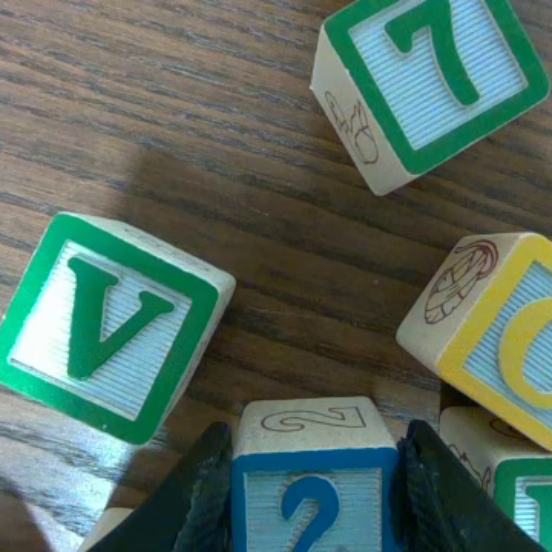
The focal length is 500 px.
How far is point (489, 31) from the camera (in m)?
0.082
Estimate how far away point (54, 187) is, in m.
0.108
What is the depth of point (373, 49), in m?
0.081
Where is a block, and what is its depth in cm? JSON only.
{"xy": [118, 301], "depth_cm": 8.0}
